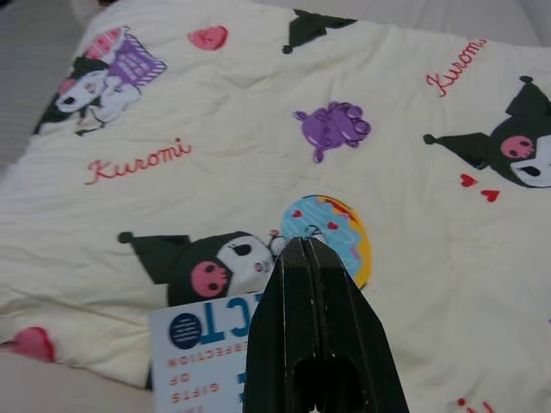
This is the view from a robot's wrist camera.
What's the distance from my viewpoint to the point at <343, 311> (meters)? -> 0.076 m
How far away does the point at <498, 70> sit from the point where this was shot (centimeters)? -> 56.3 cm
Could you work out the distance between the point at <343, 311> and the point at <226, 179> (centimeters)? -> 41.3 cm
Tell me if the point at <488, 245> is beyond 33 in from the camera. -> no
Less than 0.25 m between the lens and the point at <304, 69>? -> no
